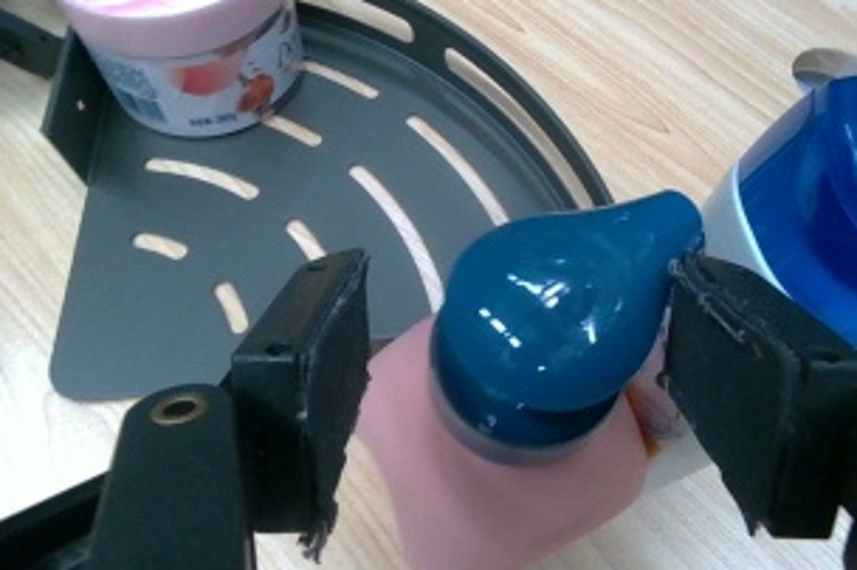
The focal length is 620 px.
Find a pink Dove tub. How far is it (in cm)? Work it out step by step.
Location: (176, 1)
Endpoints: (80, 35), (297, 35)
Size in pixels = 297 - 80 = 217 px
True size ~ 8.8 cm
Distance from the camera = focal length * true size / size in pixels = 620 * 8.8 / 217 = 25.1 cm
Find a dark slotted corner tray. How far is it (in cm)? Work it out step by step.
Location: (150, 325)
Endpoints: (78, 244), (523, 82)
Size in pixels = sqrt((523 - 78)**2 + (244 - 82)**2) = 474 px
True size ~ 20.3 cm
Distance from the camera = focal length * true size / size in pixels = 620 * 20.3 / 474 = 26.6 cm
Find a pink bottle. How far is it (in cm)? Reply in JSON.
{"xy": [497, 433], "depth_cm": 12.3}
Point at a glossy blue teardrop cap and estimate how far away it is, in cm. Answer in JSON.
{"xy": [548, 320], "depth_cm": 9.3}
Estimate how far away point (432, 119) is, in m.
0.30
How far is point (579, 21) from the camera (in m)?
0.35
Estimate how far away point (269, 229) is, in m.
0.27
